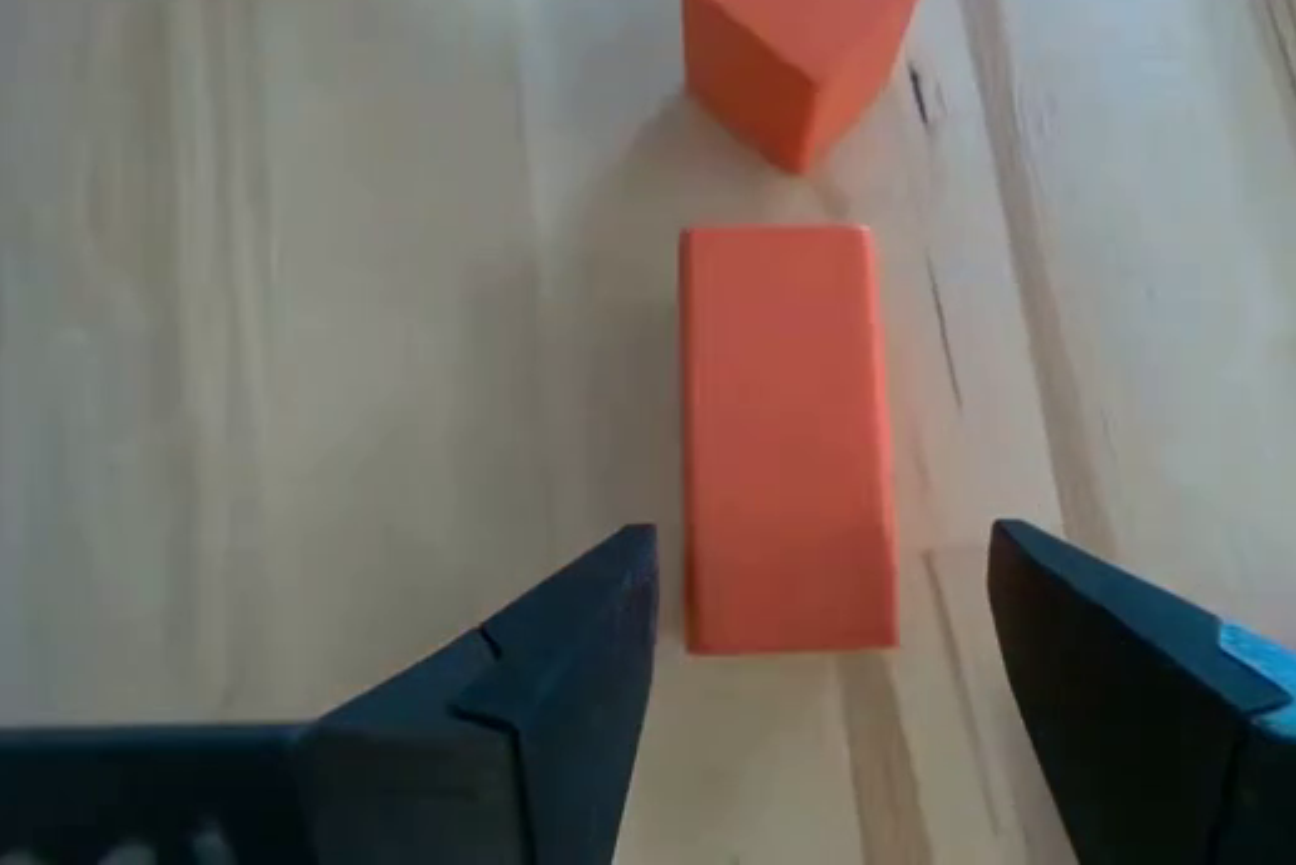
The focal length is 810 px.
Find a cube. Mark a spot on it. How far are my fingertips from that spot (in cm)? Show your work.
Where the fingertips would meet: pixel (833, 555), depth ≈ 10.9 cm
Cube: pixel (793, 23), depth ≈ 12.7 cm
Forward = object depth - fingertip depth = 12.7 - 10.9 = 1.8 cm
Right of the fingertips ≈ -0.4 cm
Down from the fingertips ≈ -8.0 cm
Straight-line distance = √(forward² + right² + down²) = √(1.8² + (-0.4)² + (-8.0)²) = 8.2 cm
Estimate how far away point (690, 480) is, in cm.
11.3
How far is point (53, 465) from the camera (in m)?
0.134
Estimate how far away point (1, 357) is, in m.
0.137
